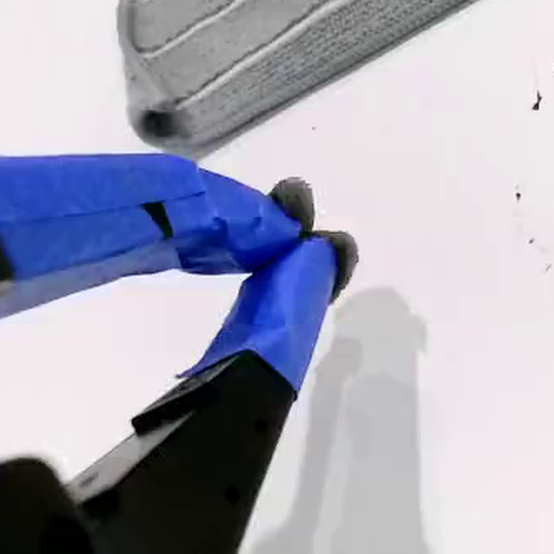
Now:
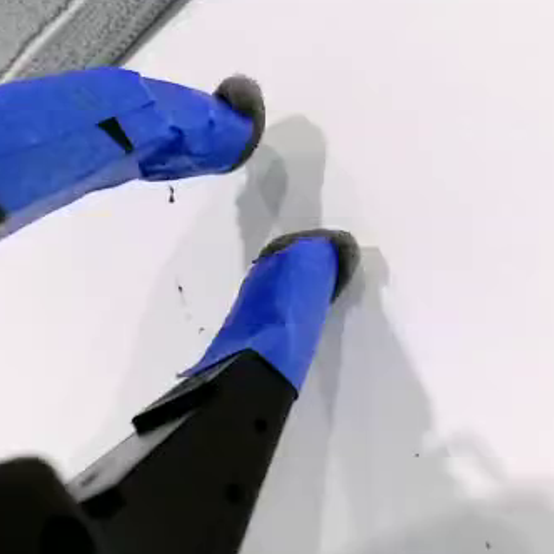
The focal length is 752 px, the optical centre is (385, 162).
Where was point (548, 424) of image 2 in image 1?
out of view
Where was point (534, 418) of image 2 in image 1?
out of view
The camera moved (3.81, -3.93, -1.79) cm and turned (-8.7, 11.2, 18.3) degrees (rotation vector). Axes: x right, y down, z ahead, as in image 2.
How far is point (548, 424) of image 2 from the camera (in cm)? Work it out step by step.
In image 1: out of view, so can't triangulate
Depth by eye ≈ 12.7 cm
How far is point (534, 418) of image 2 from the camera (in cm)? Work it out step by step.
In image 1: out of view, so can't triangulate
Depth by eye ≈ 12.8 cm
